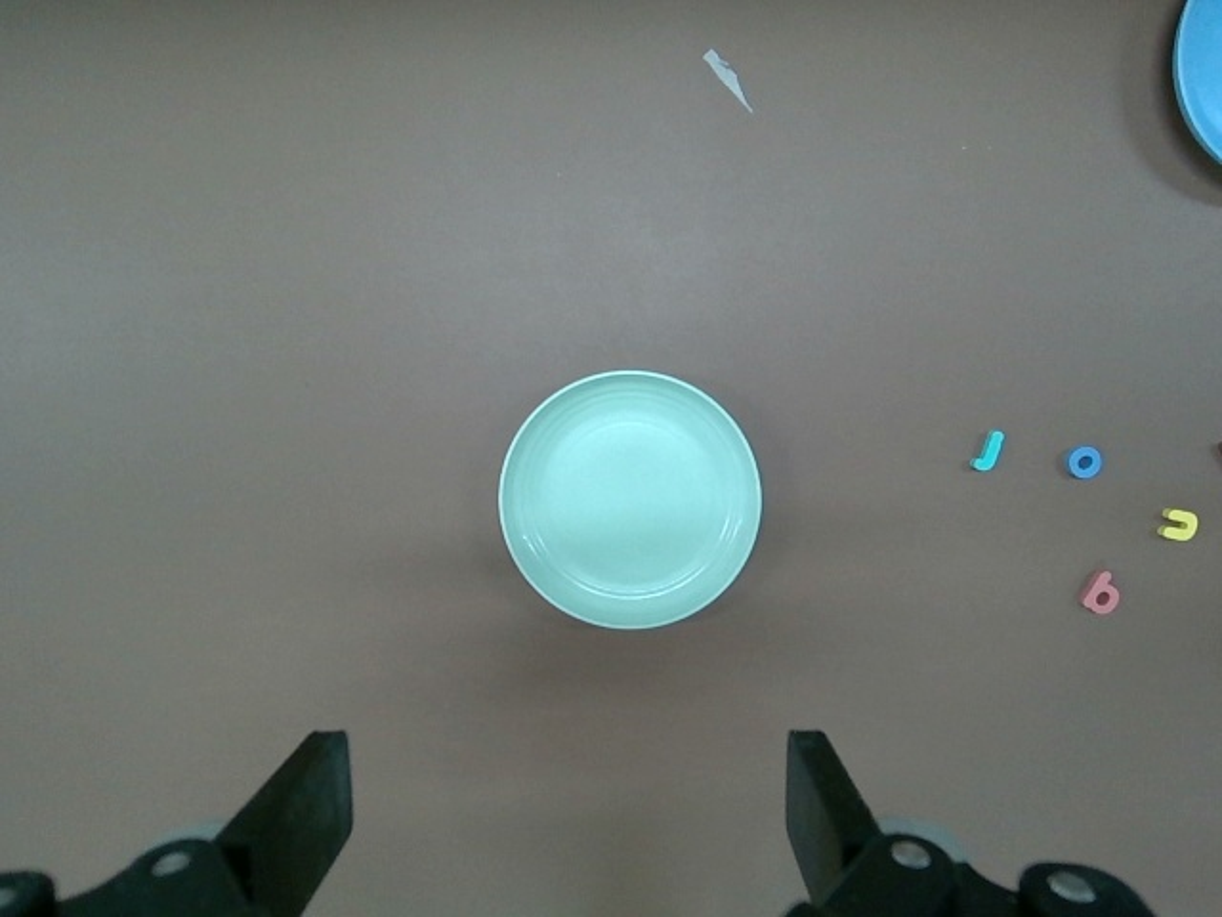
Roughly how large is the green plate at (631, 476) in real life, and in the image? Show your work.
True size ≈ 19.7 cm
Edge pixels: (538, 408), (722, 592)
Apparent size = sqrt((722 - 538)^2 + (592 - 408)^2) = 260 px
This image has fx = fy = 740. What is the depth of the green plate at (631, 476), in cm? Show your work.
Distance from the camera = focal length * true size / apparent size = 740 * 19.7 / 260 = 56.1 cm
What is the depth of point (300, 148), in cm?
54.9
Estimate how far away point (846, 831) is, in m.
0.114
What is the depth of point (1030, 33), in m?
0.531
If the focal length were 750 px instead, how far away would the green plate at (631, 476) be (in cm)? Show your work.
Distance from the camera = focal length * true size / apparent size = 750 * 19.7 / 260 = 56.8 cm
